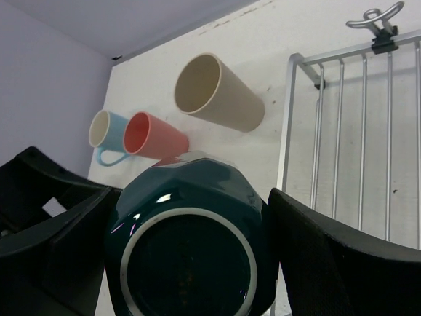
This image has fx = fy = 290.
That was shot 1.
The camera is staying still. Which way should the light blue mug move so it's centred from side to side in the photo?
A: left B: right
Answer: B
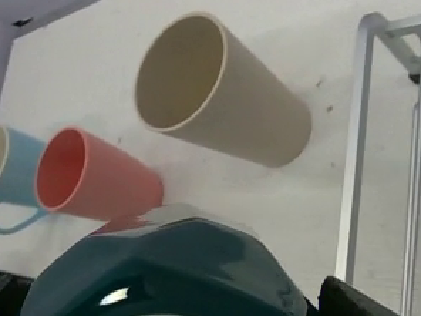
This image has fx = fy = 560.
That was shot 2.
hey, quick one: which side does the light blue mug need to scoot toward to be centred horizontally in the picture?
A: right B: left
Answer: A
